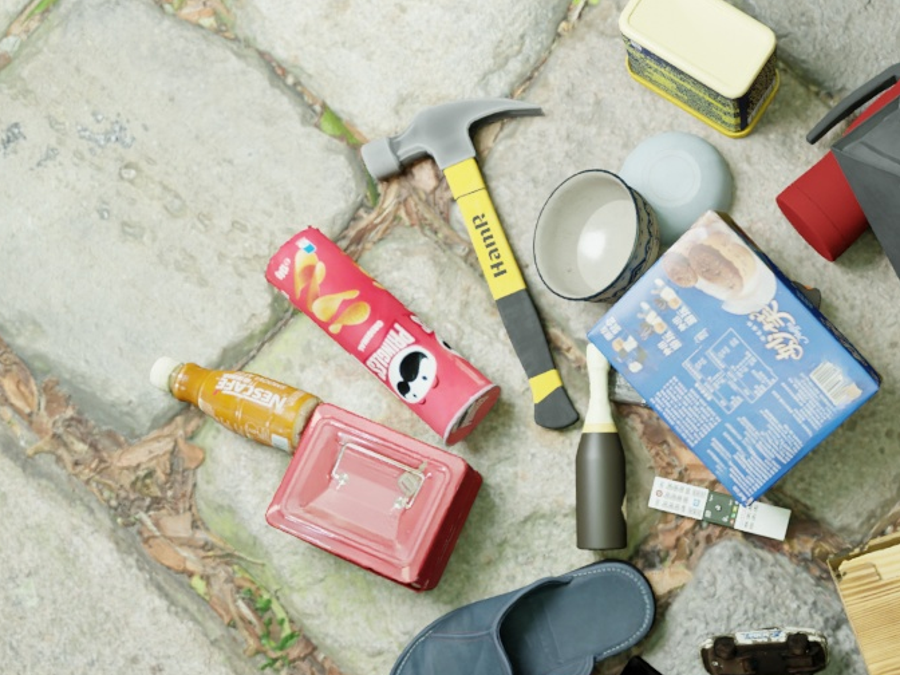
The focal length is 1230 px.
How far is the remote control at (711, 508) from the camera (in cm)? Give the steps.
Edges: (650, 491), (788, 525)
Real size parallel to the image plane ≈ 12.7 cm
Size in the image = sqrt((788 - 650)^2 + (525 - 491)^2) = 142 px
Distance from the camera = focal length * real size / size in the image = 1230 * 12.7 / 142 = 110.0 cm
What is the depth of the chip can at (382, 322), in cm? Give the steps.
Edges: (283, 244), (479, 422)
Real size parallel to the image plane ≈ 24.2 cm
Size in the image = sqrt((479 - 283)^2 + (422 - 244)^2) = 265 px
Distance from the camera = focal length * real size / size in the image = 1230 * 24.2 / 265 = 112.3 cm
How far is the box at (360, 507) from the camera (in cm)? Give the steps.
Edges: (290, 458), (460, 533)
Real size parallel to the image plane ≈ 16.7 cm
Size in the image = sqrt((460 - 290)^2 + (533 - 458)^2) = 186 px
Distance from the camera = focal length * real size / size in the image = 1230 * 16.7 / 186 = 110.4 cm
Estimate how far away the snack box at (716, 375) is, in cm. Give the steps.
Edges: (652, 266), (821, 443)
Real size parallel to the image plane ≈ 20.9 cm
Size in the image = sqrt((821 - 652)^2 + (443 - 266)^2) = 245 px
Distance from the camera = focal length * real size / size in the image = 1230 * 20.9 / 245 = 104.9 cm
